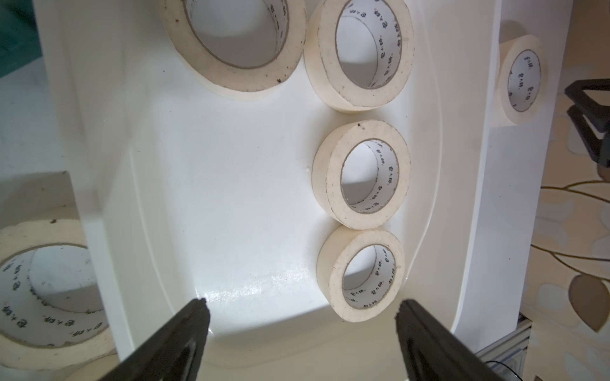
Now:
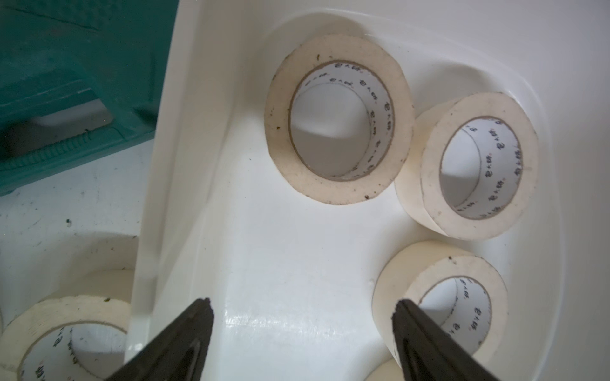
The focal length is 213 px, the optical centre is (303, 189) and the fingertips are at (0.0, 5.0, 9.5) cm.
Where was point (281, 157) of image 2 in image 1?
[188, 51]
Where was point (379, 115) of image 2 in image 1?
[277, 6]
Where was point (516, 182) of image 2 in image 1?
[399, 52]
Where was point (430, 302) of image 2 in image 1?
[357, 174]
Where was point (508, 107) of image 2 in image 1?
out of view
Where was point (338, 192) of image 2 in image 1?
[252, 80]
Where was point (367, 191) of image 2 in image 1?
[278, 75]
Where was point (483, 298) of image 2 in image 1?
[391, 154]
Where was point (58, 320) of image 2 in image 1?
[6, 251]
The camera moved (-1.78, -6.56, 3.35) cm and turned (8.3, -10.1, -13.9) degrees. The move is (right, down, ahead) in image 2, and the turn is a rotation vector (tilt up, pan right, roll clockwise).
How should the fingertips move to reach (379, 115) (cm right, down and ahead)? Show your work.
Same point in image 1: (277, 6)
Lens distortion: small, but non-square pixels can throw off triangulation
Depth ≈ 17.8 cm
Right of the camera ≈ 6.3 cm
Down from the camera ≈ -5.8 cm
From the fingertips = (right, down, depth) − fingertips = (6.3, -5.8, 17.8) − (0.0, 5.0, 9.5) = (6.3, -10.8, 8.3) cm
Would closing now pinch that exact spot? no
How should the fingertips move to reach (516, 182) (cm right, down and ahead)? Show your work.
Same point in image 1: (399, 52)
Lens distortion: small, but non-square pixels can throw off triangulation
Depth ≈ 18.5 cm
Right of the camera = (x − centre x) × depth ÷ focal length = (516 − 303) × 18.5 ÷ 213 = 18.5 cm
Down from the camera = (y − centre y) × depth ÷ focal length = (182 − 189) × 18.5 ÷ 213 = -0.6 cm
From the fingertips = (right, down, depth) − fingertips = (18.5, -0.6, 18.5) − (0.0, 5.0, 9.5) = (18.5, -5.6, 9.0) cm
Would closing now pinch that exact spot? no
